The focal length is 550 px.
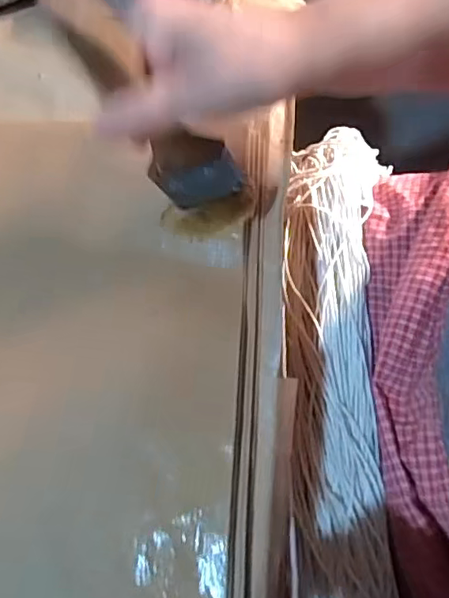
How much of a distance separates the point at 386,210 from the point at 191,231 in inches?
7.77

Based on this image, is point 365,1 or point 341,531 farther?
point 341,531

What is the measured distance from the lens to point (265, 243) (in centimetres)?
35.3

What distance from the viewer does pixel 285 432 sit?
0.331 meters

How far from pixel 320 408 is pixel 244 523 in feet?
0.473

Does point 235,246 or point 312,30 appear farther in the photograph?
point 235,246

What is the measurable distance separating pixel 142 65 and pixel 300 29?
0.075 m

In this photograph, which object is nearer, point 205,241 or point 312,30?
point 312,30

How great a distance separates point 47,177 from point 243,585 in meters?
0.259

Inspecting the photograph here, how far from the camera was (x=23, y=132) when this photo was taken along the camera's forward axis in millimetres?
369

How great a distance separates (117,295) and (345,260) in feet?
0.635

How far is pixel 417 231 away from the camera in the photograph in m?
0.422

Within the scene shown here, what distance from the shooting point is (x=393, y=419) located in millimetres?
381

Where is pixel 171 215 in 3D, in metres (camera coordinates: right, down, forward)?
(-0.033, -0.055, 0.338)

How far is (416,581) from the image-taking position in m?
0.361

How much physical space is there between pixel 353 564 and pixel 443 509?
8.4cm

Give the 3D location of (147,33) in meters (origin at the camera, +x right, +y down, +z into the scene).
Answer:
(-0.034, -0.119, 0.227)

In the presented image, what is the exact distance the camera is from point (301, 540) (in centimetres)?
41.5

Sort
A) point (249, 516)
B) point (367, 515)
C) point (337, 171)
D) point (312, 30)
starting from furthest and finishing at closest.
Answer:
point (337, 171) → point (367, 515) → point (249, 516) → point (312, 30)

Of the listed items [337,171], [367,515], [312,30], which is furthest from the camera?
[337,171]

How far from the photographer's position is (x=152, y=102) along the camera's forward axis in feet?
0.794

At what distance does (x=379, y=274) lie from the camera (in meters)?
0.446

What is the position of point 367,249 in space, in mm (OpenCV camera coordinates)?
(117, -44, 449)
